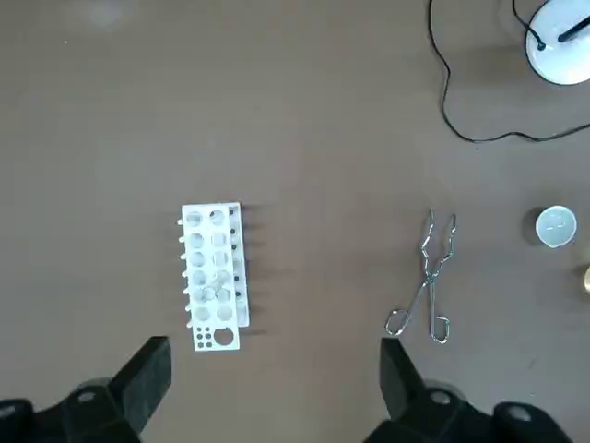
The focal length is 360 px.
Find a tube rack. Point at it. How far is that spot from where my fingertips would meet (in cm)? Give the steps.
Where the fingertips would meet: at (277, 342), depth ≈ 15.6 cm
Tube rack: at (213, 275), depth ≈ 53.3 cm
Forward = object depth − fingertip depth = 53.3 − 15.6 = 37.7 cm
Right of the fingertips ≈ -11.6 cm
Down from the fingertips ≈ 2.2 cm
Total distance = √(forward² + right² + down²) = √(37.7² + (-11.6)² + 2.2²) = 39.5 cm
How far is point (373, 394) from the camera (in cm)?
65.0
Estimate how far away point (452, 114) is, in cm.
59.0
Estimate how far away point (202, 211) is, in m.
0.52
